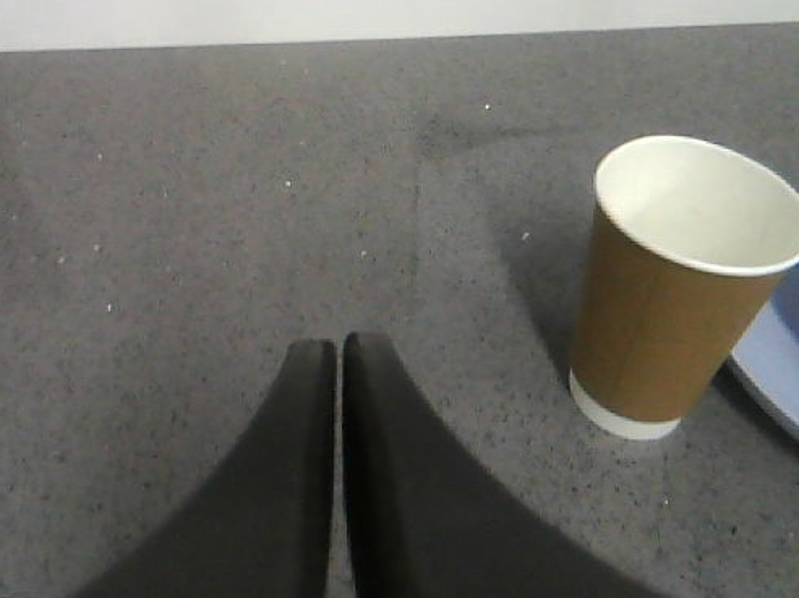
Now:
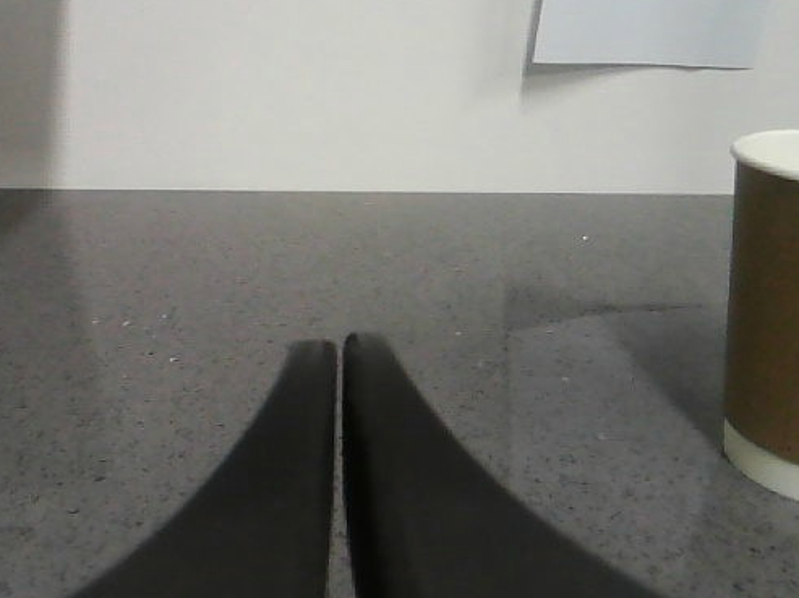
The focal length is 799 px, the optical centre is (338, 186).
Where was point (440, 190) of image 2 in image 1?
[355, 35]
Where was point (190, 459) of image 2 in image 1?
[136, 431]
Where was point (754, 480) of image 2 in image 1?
[586, 416]
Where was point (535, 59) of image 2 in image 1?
out of view
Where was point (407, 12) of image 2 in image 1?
out of view
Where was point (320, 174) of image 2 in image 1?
[234, 25]
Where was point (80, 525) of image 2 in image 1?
[53, 511]
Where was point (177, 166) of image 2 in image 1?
[85, 22]
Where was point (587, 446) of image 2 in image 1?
[460, 386]
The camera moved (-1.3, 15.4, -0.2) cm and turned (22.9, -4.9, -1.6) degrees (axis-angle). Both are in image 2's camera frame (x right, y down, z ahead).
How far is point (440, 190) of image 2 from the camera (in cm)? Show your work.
Same point in image 1: (355, 35)
Lens distortion: small
With the camera's turn undone = (355, 35) rotated by (-22.9, 4.9, 1.6) degrees = (425, 360)
Disparity in y = 360 - 190 = 170 px
Pixels from centre = 360 - 186 = 174 px
Depth = (focal length × move down - pixels from centre × move ahead) / disparity = (799 × 15.4 - 174 × (-0.2)) / 170 = (12304.6 - (-34.8)) / 170 = 12339.4 / 170 = 72.6 cm
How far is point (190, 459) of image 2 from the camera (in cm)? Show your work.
Same point in image 1: (136, 431)
Lens distortion: small
With the camera's turn undone = (136, 431) rotated by (-22.9, 4.9, 1.6) degrees = (155, 837)
Disparity in y = 837 - 459 = 378 px
Pixels from centre = 837 - 186 = 651 px
Depth = (focal length × move down - pixels from centre × move ahead) / disparity = (799 × 15.4 - 651 × (-0.2)) / 378 = (12304.6 - (-130.2)) / 378 = 12434.8 / 378 = 32.9 cm
